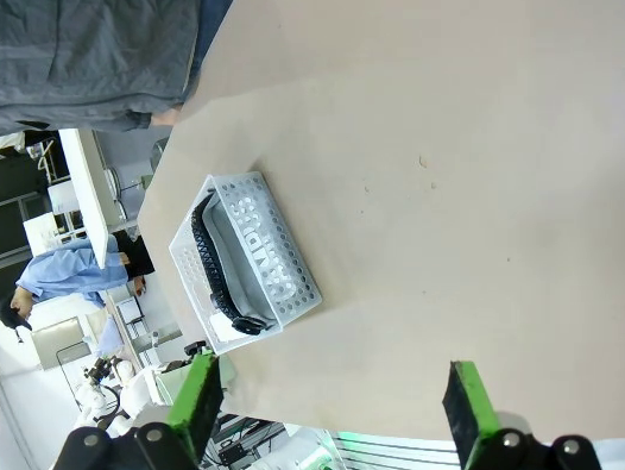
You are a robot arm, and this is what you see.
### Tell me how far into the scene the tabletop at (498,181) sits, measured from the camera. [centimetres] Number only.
29.0

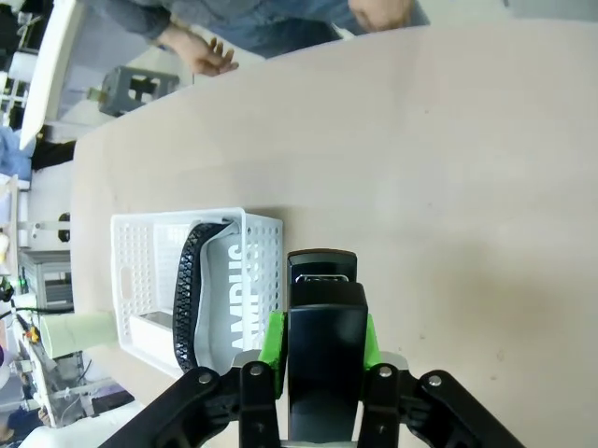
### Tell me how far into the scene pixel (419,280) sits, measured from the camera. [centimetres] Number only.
25.0

